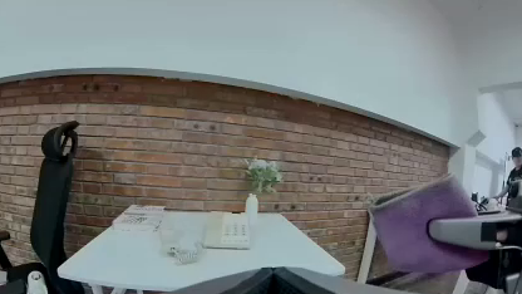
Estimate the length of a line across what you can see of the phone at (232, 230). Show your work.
True size ≈ 15.3 cm
Opposite edges: (206, 230), (249, 230)
Apparent size = 249 − 206 = 43 px
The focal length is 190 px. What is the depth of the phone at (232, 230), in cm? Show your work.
Distance = focal length × true size / apparent size = 190 × 15.3 / 43 = 67.6 cm
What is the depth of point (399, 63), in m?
1.154
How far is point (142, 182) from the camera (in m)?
0.863
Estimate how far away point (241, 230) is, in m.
0.672
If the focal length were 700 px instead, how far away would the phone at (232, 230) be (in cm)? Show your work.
Distance = focal length × true size / apparent size = 700 × 15.3 / 43 = 249.1 cm
